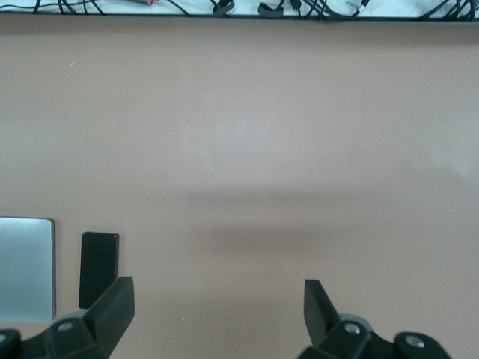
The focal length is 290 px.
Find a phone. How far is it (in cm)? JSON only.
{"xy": [99, 267], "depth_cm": 56.8}
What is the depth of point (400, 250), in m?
0.56
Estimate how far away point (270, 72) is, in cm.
54.7
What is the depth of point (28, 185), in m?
0.57
